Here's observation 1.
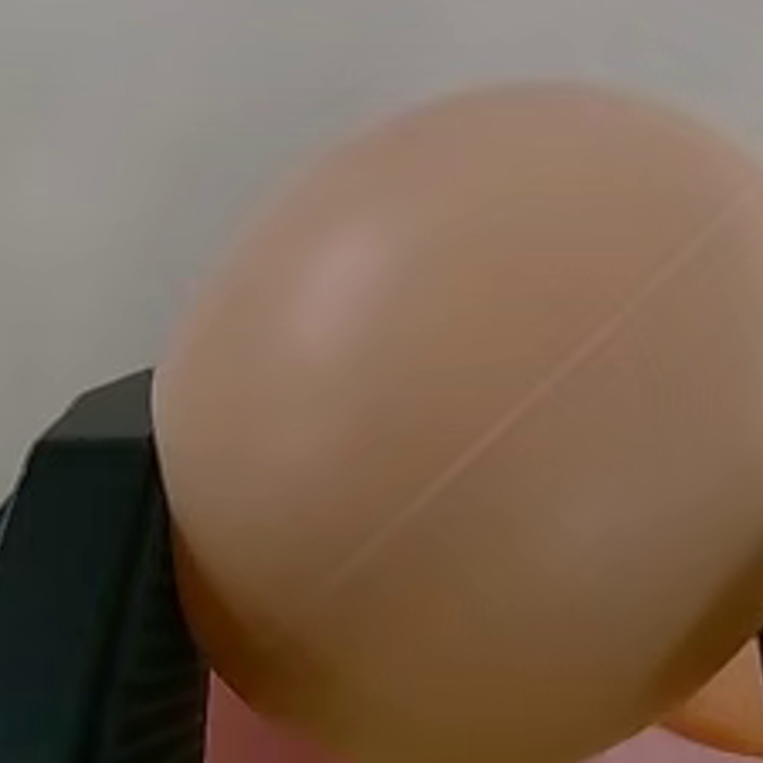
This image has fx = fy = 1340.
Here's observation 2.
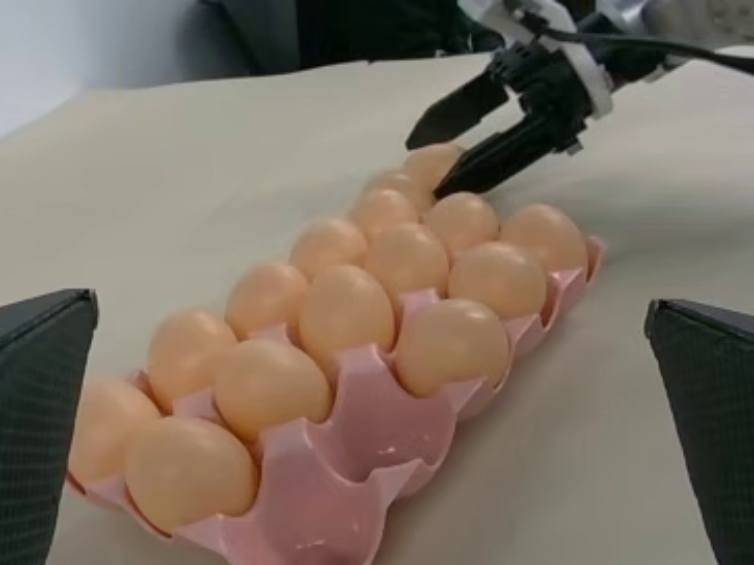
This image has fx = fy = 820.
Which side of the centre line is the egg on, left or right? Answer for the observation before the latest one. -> right
